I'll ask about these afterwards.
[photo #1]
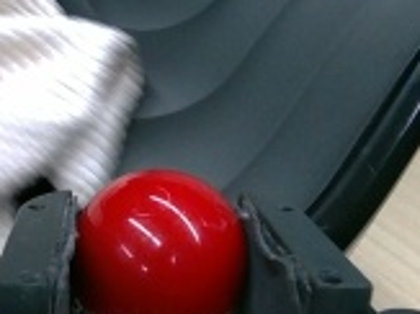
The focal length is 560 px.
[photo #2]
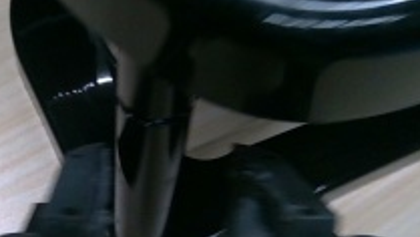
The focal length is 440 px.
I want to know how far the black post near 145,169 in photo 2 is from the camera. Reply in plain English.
Somewhere near 8.5cm.
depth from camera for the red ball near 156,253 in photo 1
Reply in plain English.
Approximately 8.3cm.
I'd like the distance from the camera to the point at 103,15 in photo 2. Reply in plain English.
Its depth is about 6.2cm.
